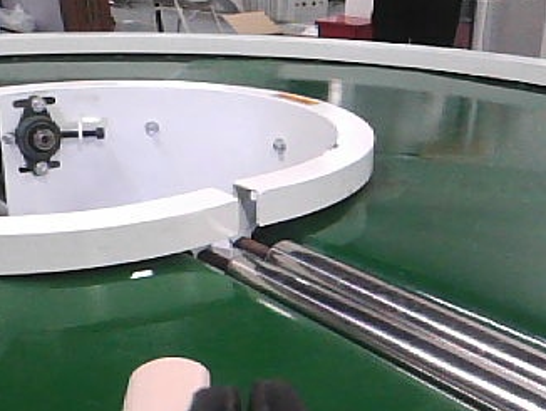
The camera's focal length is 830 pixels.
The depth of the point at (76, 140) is 1.122 meters.
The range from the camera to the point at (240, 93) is 1.103 meters.
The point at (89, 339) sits 0.523 meters from the camera.
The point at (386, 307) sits 0.579 meters from the camera.
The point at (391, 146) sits 1.010 meters from the camera.
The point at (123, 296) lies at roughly 0.581 meters from the camera.
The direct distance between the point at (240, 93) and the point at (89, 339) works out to 0.631 meters.
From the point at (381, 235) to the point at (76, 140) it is 0.552 meters.
